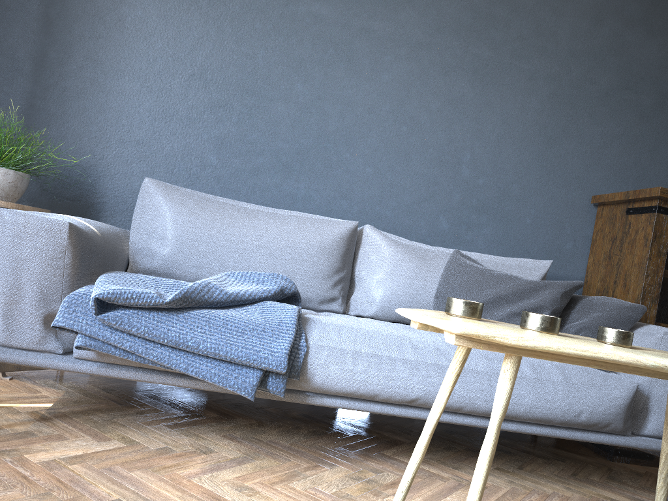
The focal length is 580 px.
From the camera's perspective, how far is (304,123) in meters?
2.58

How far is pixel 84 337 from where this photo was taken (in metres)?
1.48

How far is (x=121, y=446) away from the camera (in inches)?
62.9

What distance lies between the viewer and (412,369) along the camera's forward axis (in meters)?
1.71

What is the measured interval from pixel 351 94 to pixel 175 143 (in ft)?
2.67

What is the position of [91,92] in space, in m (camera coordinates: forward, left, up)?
(2.41, 1.01, 0.70)

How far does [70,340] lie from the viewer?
1.61 metres

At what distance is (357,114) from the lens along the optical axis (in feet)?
8.61

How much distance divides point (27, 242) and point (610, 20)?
2794 mm

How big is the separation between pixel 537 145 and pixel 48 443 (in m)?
2.39

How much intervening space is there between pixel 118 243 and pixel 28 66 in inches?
35.7

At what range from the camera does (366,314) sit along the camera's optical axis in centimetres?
228

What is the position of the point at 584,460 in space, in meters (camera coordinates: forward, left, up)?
(2.38, -1.03, -0.83)

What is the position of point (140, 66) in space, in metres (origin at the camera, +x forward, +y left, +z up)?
(2.44, 0.82, 0.82)

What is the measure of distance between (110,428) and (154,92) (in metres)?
1.42

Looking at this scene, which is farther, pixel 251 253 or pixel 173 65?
pixel 173 65

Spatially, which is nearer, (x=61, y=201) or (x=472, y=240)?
(x=61, y=201)

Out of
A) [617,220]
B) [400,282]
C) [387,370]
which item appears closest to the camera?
[387,370]

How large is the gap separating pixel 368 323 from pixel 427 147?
41.9 inches

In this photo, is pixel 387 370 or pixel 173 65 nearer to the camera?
pixel 387 370

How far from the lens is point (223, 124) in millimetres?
2511

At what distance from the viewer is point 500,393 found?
95cm

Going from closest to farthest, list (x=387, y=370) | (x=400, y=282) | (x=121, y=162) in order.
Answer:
(x=387, y=370) → (x=400, y=282) → (x=121, y=162)
